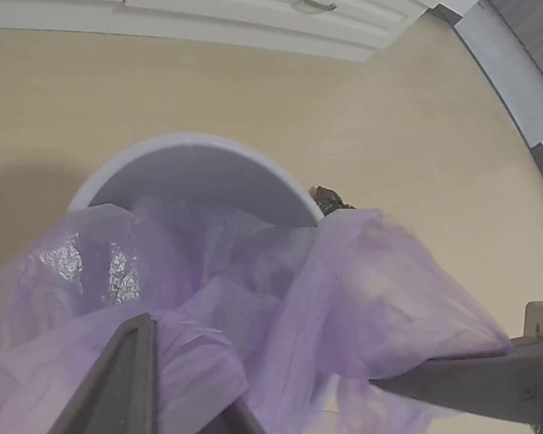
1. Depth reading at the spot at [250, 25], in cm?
Roughly 68.3 centimeters
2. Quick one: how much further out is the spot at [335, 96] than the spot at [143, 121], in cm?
Roughly 36.8 centimeters
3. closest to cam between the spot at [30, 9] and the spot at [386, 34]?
The spot at [30, 9]
